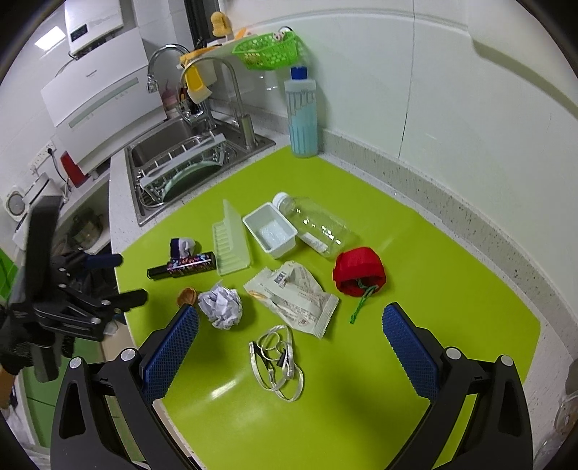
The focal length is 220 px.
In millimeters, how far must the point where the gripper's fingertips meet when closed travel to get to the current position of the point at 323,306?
137

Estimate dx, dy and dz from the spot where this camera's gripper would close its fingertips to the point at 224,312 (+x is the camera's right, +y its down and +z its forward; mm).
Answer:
(-80, 41, 112)

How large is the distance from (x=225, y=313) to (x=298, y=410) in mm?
143

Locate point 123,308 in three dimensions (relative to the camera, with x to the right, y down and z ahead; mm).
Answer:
(-155, 58, 155)

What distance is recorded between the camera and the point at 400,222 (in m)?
0.346

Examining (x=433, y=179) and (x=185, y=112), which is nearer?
(x=433, y=179)

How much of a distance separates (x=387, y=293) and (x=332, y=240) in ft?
0.343

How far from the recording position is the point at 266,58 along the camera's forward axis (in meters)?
0.310

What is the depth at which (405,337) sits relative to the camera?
0.082m

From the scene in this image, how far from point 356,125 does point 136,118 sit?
102.1 cm

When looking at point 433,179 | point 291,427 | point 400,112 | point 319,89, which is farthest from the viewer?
point 319,89

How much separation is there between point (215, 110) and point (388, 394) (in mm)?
1084

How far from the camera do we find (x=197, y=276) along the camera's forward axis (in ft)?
1.066

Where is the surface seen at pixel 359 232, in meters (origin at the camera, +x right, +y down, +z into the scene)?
(0.108, -0.021, 0.344)

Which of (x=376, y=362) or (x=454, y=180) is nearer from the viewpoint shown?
(x=376, y=362)

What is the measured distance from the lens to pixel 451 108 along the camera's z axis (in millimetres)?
212

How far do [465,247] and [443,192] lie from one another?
0.103 metres

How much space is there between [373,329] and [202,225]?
1.097 ft

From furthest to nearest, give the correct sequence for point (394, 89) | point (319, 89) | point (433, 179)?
point (319, 89) → point (433, 179) → point (394, 89)

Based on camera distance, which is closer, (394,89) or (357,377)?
(357,377)

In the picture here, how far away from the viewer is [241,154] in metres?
0.534

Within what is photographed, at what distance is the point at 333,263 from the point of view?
1.036 ft

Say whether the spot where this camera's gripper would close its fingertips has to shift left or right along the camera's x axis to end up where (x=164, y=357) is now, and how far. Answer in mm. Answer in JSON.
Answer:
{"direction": "left", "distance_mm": 52}

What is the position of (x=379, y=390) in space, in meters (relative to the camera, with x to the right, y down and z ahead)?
(0.102, 0.170, 0.206)

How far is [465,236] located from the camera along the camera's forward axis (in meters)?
0.304

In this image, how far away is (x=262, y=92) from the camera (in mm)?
533

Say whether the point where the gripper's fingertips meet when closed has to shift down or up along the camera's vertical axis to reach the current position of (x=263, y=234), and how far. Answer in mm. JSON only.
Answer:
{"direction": "up", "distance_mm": 55}
